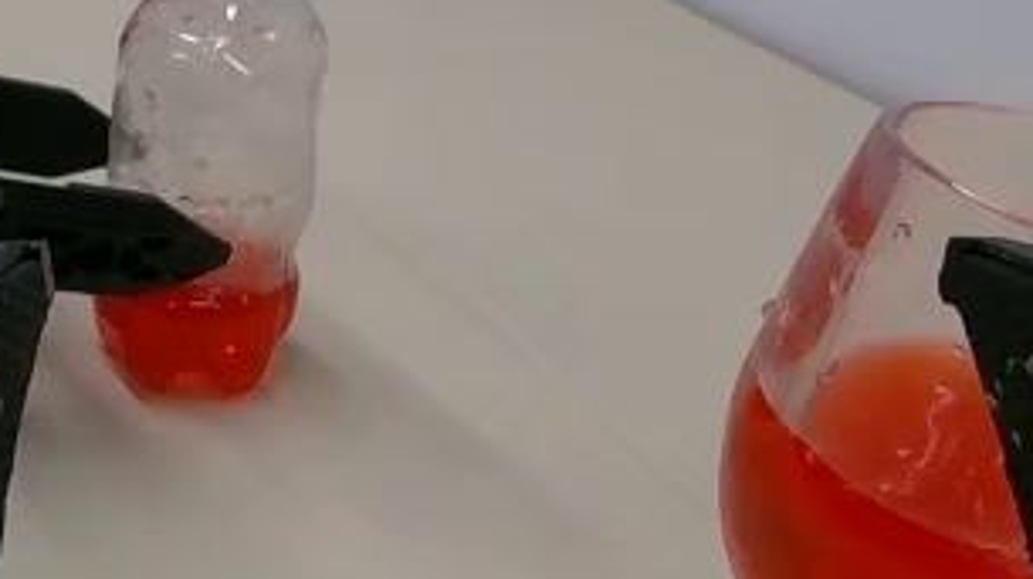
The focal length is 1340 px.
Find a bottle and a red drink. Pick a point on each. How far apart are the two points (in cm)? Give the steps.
Bottle: at (221, 52), depth ≈ 35.7 cm
Red drink: at (198, 340), depth ≈ 38.5 cm
Gap across the image ≈ 8.1 cm
Depth gap = 38.5 - 35.7 = 2.8 cm
Distance = √(gap across the image² + depth gap²) = √(8.1² + 2.8²) = 8.6 cm
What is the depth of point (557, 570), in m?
0.361
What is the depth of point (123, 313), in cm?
38.3
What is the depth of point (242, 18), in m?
0.359
